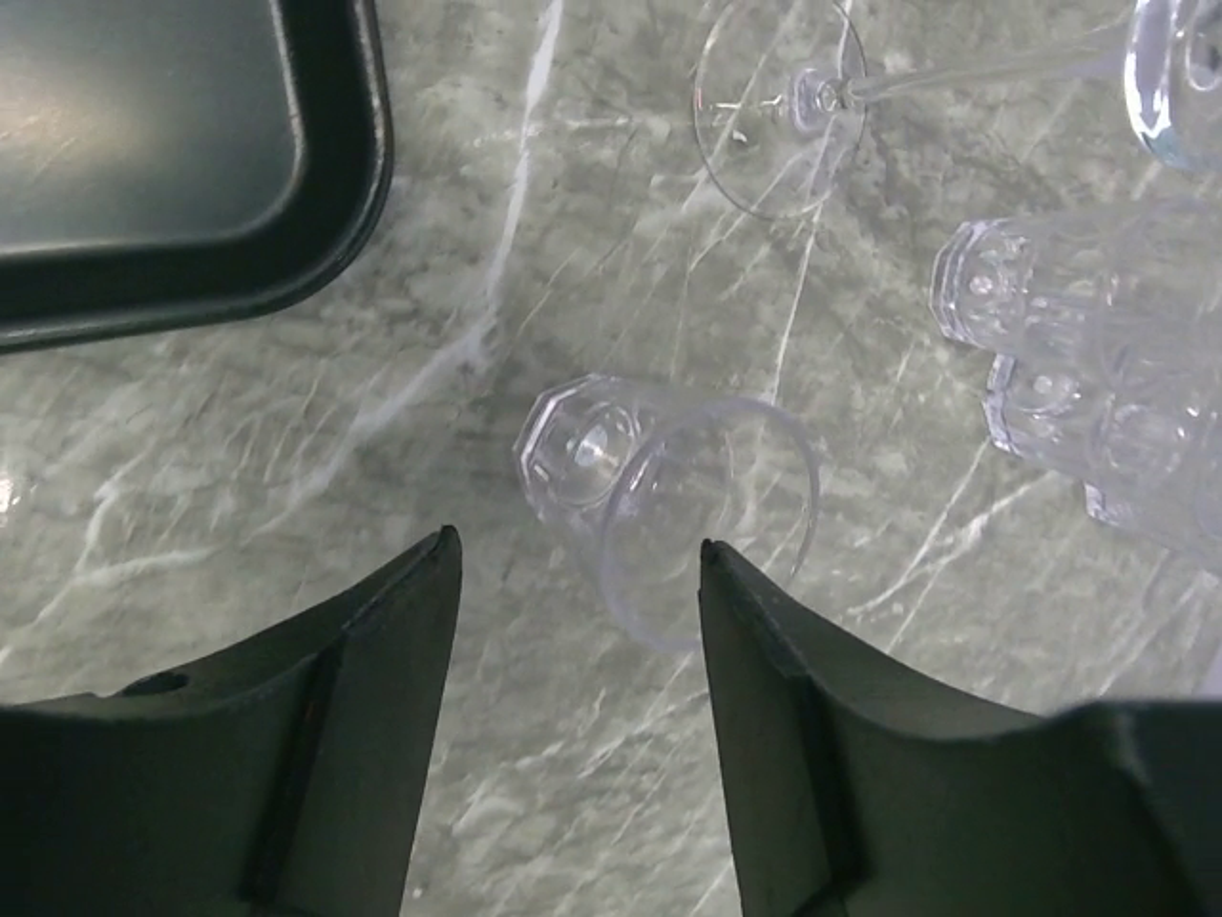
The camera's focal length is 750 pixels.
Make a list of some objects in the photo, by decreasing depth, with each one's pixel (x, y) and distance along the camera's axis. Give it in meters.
1. clear plastic cup: [1133, 440]; 0.402 m
2. clear plastic cup: [1091, 287]; 0.341 m
3. clear plastic cup: [632, 478]; 0.243 m
4. clear wine glass: [783, 94]; 0.233 m
5. black tray: [165, 163]; 0.161 m

